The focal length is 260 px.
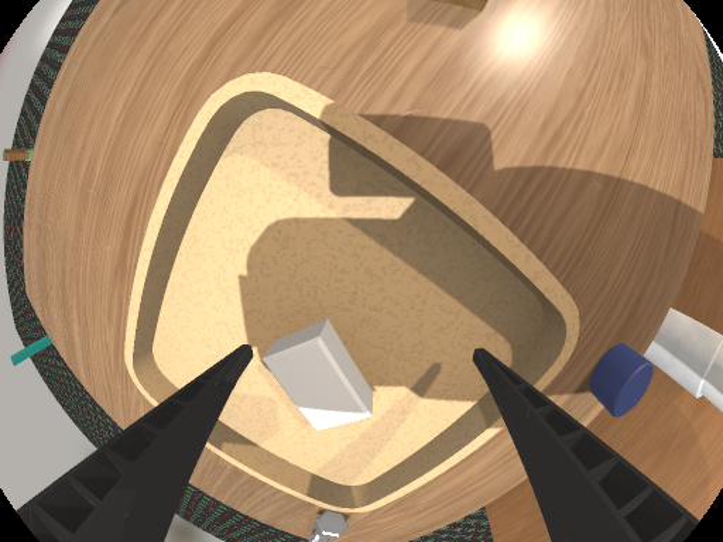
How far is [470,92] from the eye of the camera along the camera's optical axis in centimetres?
8.4

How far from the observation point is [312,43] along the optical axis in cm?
8.3

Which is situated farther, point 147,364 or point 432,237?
point 147,364

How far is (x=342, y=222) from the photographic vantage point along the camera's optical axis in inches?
3.87

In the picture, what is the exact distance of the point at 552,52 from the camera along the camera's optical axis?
0.237ft

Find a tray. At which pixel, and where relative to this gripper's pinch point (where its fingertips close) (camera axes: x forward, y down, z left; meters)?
(350, 259), offset (0.011, -0.036, 0.005)

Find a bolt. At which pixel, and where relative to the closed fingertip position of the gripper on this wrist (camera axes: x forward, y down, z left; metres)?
[328,527], offset (0.050, 0.179, 0.028)

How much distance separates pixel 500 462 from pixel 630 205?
0.604ft

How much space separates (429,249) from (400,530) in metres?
0.271

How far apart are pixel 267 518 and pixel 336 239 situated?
0.301 meters

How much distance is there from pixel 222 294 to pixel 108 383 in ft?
0.670

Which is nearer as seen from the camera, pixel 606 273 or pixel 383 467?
pixel 606 273

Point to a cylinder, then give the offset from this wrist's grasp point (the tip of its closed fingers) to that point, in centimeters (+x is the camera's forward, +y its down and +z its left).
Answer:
[620,378], offset (-0.4, 3.0, -14.6)

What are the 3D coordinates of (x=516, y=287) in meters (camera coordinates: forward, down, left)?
(0.100, 0.007, -0.067)

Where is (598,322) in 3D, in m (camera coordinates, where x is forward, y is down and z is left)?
(0.103, 0.029, -0.134)

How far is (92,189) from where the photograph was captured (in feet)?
0.344

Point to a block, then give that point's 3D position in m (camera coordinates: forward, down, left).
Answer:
(319, 376), at (0.094, 0.040, 0.016)

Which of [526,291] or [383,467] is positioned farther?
[383,467]

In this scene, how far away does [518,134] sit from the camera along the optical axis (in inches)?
3.42

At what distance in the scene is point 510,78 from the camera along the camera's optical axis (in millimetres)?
80

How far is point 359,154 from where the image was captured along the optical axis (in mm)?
92
